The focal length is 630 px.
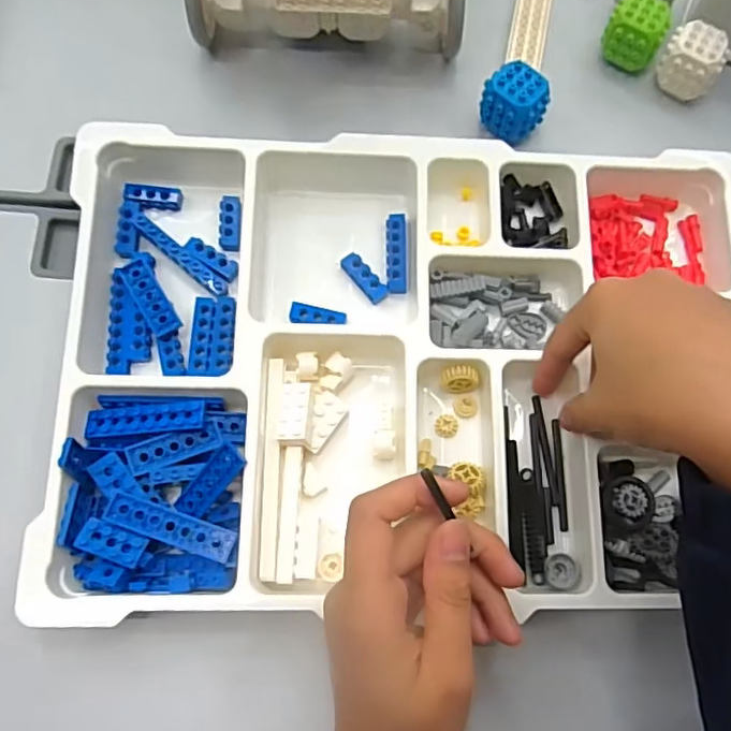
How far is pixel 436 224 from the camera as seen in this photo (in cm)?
40.2

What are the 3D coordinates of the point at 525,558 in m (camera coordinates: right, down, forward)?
(0.084, 0.101, 0.315)

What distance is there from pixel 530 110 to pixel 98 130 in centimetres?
24.7

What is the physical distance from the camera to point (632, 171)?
0.390m

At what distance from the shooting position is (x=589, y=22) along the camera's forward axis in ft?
1.512

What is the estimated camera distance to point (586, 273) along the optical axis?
356mm

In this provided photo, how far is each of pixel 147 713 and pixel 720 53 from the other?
1.662ft

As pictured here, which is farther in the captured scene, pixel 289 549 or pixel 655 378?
pixel 289 549

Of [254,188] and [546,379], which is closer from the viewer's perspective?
[546,379]

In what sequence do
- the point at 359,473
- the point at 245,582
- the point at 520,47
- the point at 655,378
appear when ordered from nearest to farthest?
1. the point at 655,378
2. the point at 245,582
3. the point at 359,473
4. the point at 520,47

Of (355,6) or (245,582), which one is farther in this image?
(355,6)

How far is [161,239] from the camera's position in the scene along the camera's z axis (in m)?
0.372

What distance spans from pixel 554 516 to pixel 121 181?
31.0 cm

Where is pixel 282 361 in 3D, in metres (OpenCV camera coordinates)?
(-0.044, 0.000, 0.349)

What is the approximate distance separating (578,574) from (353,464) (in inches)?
5.20

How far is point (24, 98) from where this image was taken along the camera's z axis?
443 millimetres

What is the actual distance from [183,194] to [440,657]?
0.299 meters

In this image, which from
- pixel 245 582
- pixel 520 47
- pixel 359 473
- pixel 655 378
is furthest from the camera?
pixel 520 47

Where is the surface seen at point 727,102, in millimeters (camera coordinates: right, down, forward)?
(245, -175, 433)

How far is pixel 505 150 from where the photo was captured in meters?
0.375

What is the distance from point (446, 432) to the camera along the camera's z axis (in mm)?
346

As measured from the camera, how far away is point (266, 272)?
382 millimetres

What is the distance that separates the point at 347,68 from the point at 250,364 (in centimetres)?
22.7
